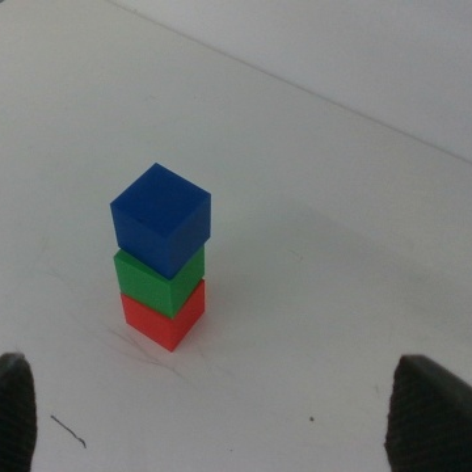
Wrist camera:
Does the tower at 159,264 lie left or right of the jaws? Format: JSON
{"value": "left"}

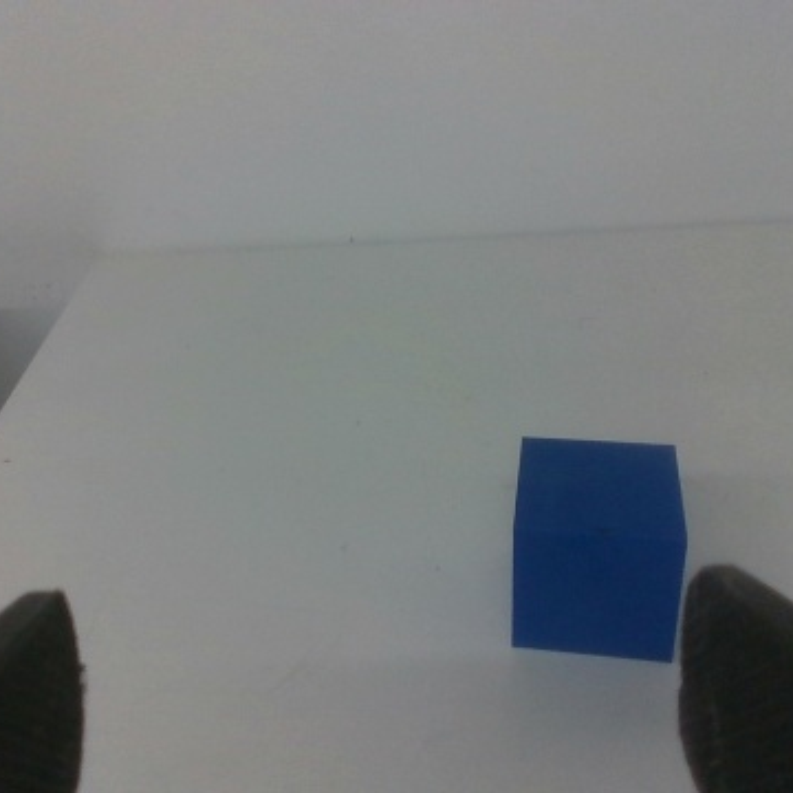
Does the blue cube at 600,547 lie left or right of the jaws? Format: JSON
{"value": "right"}

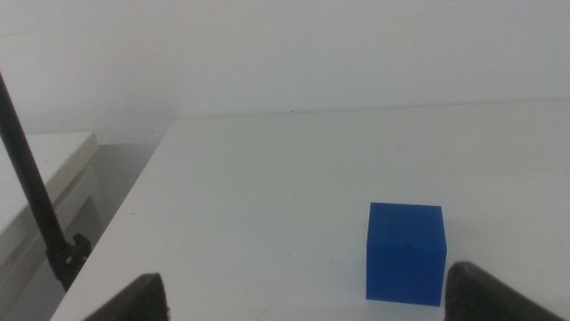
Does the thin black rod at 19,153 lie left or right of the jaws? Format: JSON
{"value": "left"}

